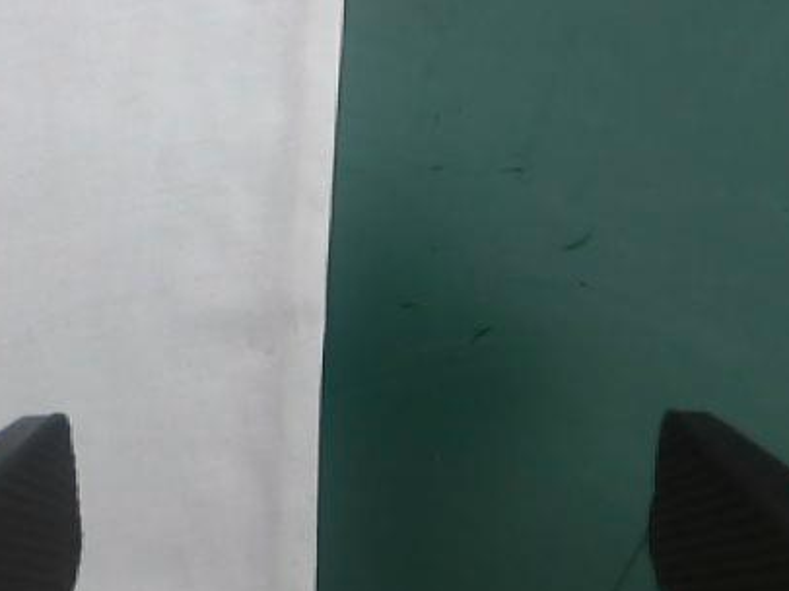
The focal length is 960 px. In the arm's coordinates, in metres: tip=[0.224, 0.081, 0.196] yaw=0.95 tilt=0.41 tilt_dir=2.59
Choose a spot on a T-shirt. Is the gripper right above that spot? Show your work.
T-shirt: pixel (20, 139)
Spot straight below the gripper: (365, 382)
Gap right in the picture ≈ -0.086 m
Gap up in the picture ≈ 0.059 m
Picture right, in the arm's axes = (cos(yaw), sin(yaw)) = (cos(0.95), sin(0.95)) = (0.582, 0.813)
Picture up, in the arm's axes = (-sin(yaw), cos(yaw)) = (-0.813, 0.582)
Move = gap right * picture right + gap up * picture up = -0.086 * (0.582, 0.813) + 0.059 * (-0.813, 0.582) = (-0.098, -0.036) m
New position = tip + move = (0.224, 0.081) + (-0.098, -0.036) = (0.126, 0.045) m
Length of the move = sqrt((-0.098)^2 + (-0.036)^2) = 0.104 m
Lined up (within 0.02 m)? 0.104 >= 0.02, so no
